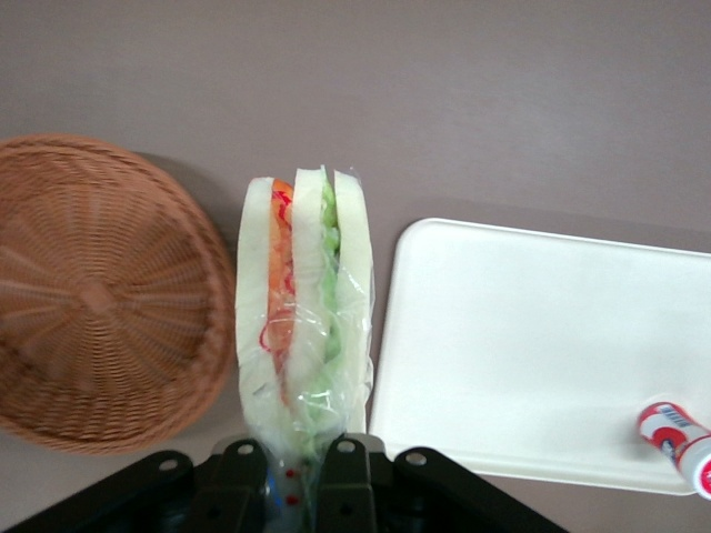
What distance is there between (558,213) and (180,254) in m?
0.361

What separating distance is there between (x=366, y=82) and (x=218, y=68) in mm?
133

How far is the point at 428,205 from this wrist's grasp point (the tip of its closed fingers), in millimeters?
283

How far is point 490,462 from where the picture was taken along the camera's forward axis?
1.522 feet

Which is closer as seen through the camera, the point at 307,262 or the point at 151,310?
the point at 307,262

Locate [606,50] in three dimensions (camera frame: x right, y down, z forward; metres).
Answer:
(0.219, -0.196, 0.379)

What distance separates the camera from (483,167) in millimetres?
402

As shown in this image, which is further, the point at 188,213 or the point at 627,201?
the point at 627,201

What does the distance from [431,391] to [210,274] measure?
24.8cm

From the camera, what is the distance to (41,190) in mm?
395

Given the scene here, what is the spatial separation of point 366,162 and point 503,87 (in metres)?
0.141

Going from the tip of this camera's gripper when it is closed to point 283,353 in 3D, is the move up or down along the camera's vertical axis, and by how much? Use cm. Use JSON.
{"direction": "up", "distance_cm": 3.0}

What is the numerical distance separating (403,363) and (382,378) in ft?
0.087

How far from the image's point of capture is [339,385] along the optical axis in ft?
0.397

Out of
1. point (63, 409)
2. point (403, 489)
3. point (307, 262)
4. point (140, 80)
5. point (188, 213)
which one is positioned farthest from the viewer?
point (63, 409)

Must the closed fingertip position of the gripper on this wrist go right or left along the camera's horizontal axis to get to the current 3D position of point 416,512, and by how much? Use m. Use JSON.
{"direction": "right", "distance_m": 0.026}

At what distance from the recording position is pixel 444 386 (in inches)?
17.52

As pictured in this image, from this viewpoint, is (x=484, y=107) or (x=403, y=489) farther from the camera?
(x=484, y=107)

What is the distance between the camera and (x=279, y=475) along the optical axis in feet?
0.372

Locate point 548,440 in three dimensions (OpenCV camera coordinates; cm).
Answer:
(20.3, 18.0, 45.7)

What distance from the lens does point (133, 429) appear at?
41.2 centimetres

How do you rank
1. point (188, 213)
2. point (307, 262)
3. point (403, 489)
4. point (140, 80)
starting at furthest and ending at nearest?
point (140, 80) > point (188, 213) > point (307, 262) > point (403, 489)

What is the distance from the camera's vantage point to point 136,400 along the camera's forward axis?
1.432 feet

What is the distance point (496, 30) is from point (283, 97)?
19.7 centimetres

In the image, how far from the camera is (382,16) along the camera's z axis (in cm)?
37.4

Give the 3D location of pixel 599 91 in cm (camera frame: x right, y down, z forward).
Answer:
(21.7, -16.3, 38.6)

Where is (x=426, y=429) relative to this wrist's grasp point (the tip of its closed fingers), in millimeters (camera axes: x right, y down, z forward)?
(84, 114, 292)
